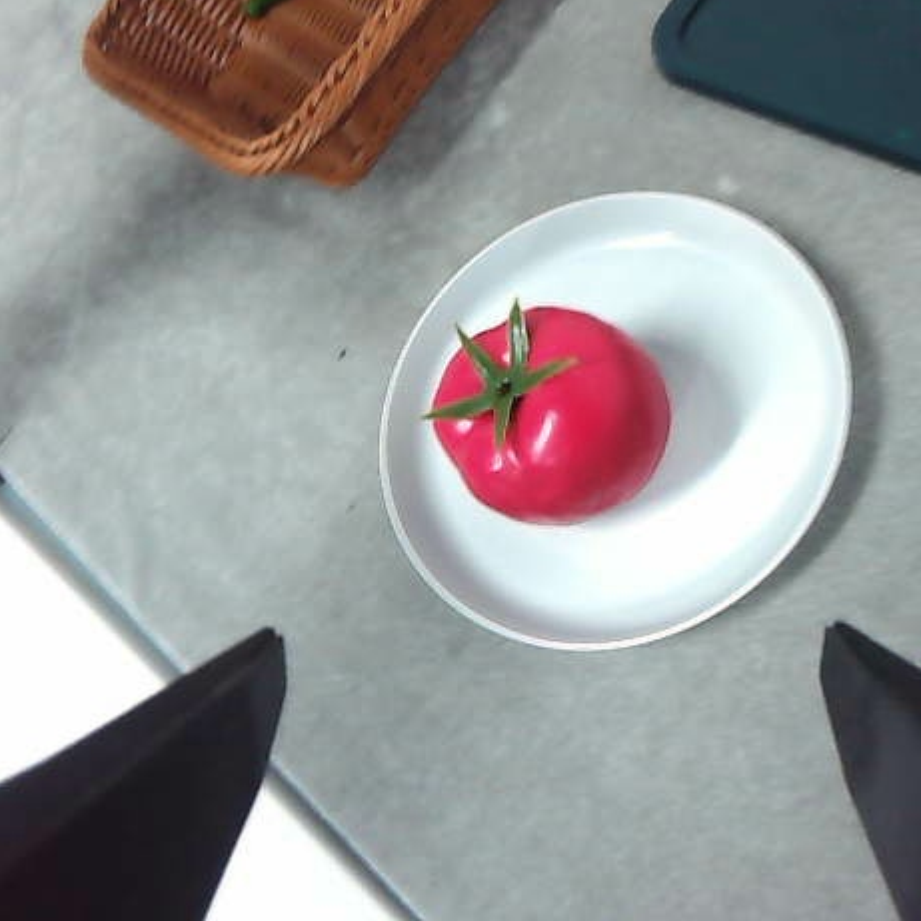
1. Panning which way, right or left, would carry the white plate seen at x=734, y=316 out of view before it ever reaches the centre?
Left
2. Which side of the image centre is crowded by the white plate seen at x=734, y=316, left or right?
Right
